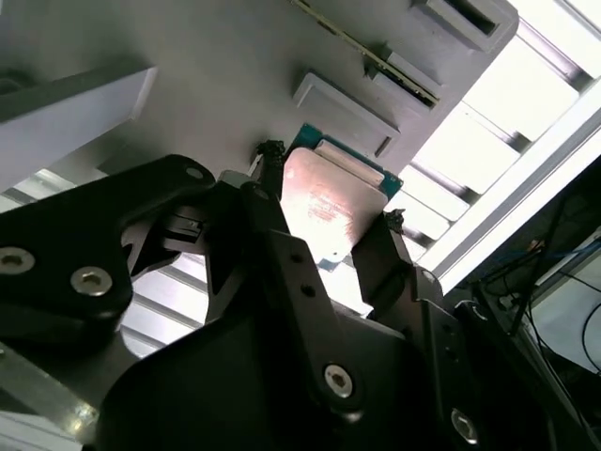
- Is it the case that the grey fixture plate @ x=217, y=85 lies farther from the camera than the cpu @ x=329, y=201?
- Yes
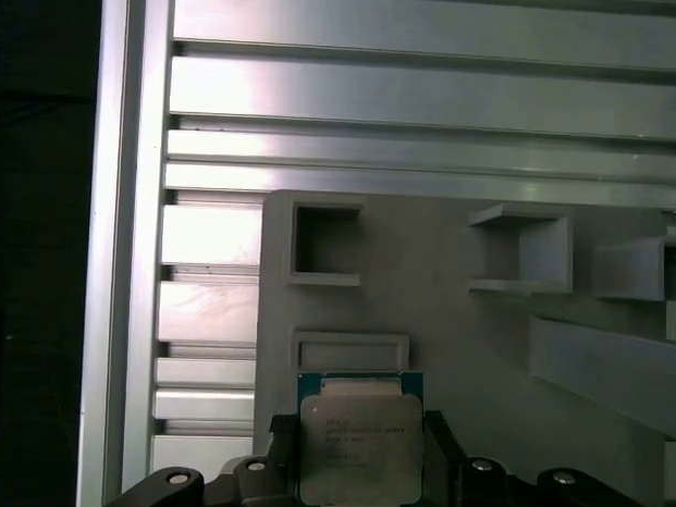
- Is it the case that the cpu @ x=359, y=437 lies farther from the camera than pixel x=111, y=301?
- No
